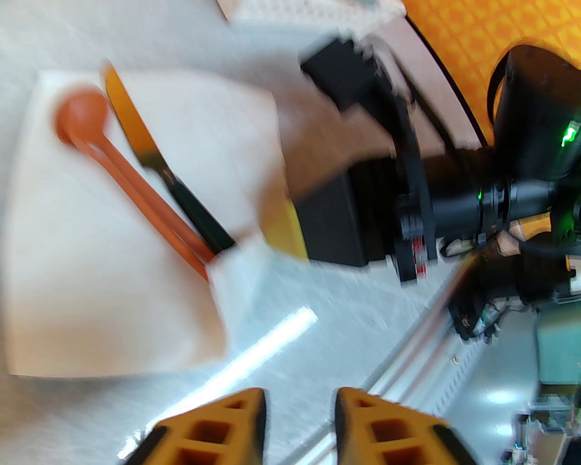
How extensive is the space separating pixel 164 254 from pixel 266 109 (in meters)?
0.139

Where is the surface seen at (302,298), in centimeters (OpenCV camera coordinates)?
(0.6, 3.9, 21.5)

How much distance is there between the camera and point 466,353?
32.3 cm

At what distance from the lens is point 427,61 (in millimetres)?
435

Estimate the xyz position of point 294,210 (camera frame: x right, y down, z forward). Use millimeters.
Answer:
(1, -18, 171)

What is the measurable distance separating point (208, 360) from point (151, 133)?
5.90 inches

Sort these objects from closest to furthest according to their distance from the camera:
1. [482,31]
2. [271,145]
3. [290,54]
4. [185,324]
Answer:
[185,324]
[271,145]
[290,54]
[482,31]

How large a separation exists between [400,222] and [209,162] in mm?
129

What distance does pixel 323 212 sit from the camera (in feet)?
0.550

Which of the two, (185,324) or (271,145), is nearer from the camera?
(185,324)

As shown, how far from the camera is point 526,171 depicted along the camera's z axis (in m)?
0.119

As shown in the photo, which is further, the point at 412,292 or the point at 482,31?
the point at 482,31

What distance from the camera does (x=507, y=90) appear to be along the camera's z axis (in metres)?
0.099

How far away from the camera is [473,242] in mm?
166

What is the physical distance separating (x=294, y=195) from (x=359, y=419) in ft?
0.590

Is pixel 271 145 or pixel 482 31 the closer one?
pixel 271 145

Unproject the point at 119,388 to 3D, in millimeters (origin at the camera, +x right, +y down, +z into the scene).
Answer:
(-102, 85, 139)

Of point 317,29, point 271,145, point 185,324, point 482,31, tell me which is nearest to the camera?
point 185,324

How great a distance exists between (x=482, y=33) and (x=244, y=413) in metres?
0.696

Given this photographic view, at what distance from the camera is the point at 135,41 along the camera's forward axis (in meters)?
0.175

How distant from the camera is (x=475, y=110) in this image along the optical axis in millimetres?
510

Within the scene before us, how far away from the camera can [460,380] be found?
307 mm

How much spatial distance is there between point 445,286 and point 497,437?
398mm
